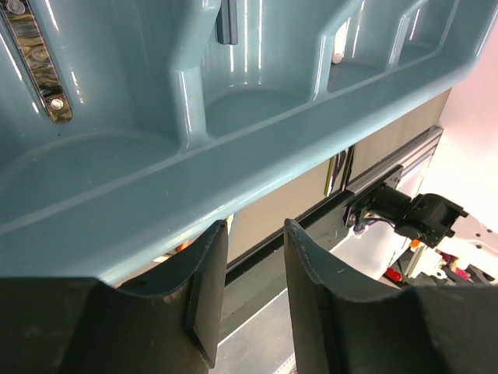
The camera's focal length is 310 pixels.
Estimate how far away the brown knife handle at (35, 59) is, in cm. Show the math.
Actual size ≈ 1.2 cm
Opposite edges: (25, 64), (49, 54)
Apparent size = √((49 - 25)² + (64 - 54)²) = 26 px
Distance from the camera = focal length × actual size / apparent size = 310 × 1.2 / 26 = 14.3 cm
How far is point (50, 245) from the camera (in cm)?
13.2
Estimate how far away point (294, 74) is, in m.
0.24
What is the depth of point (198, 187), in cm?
16.9
